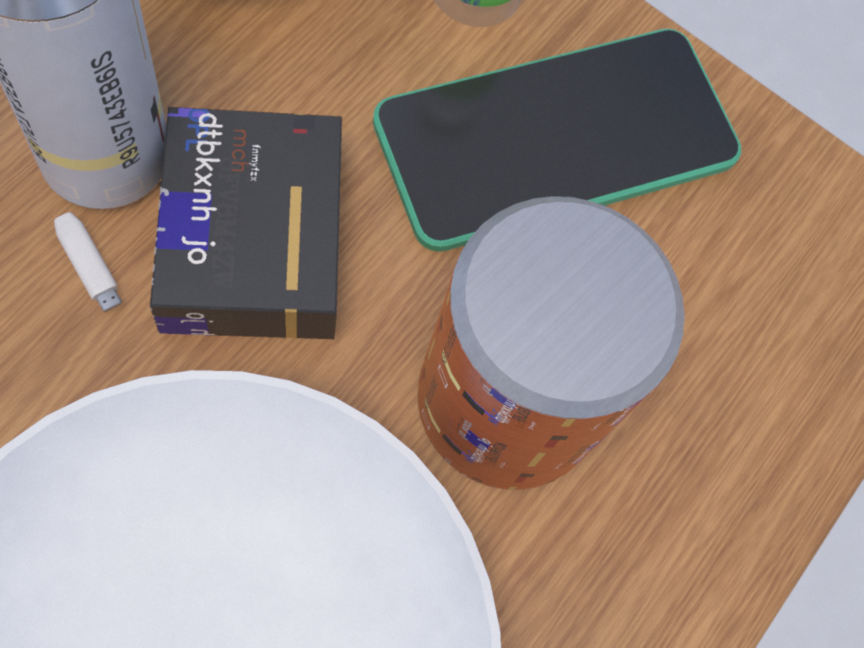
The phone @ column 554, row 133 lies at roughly 18.7 inches from the camera.
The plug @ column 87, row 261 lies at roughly 17.0 inches from the camera.
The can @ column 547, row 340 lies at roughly 13.0 inches from the camera.
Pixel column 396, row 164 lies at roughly 18.1 inches from the camera.
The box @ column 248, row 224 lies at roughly 16.5 inches from the camera.
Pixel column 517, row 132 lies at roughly 18.6 inches from the camera.
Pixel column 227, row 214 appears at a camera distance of 16.5 inches.
